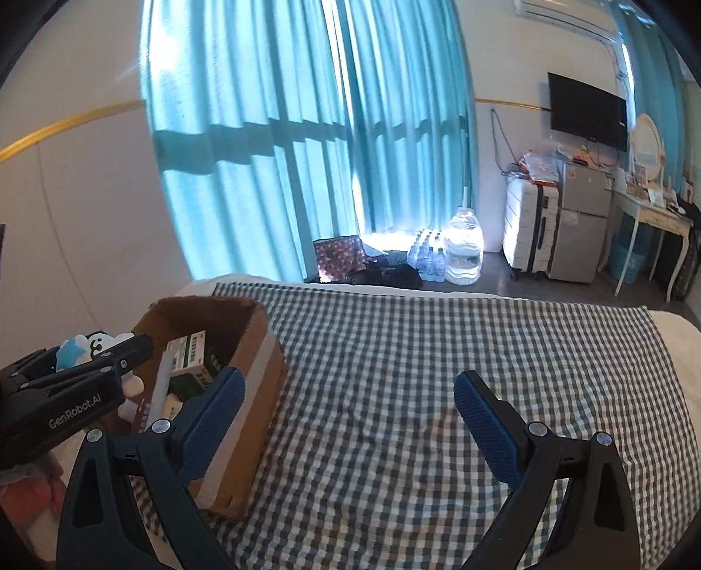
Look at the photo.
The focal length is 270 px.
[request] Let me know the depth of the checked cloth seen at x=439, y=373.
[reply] 0.376 meters
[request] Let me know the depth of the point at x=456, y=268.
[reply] 1.502 meters
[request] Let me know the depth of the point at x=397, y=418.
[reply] 0.326 meters
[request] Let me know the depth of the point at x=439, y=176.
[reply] 1.797 meters
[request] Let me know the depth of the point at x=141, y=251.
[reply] 0.519 meters
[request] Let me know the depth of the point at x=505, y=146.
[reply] 1.454 meters
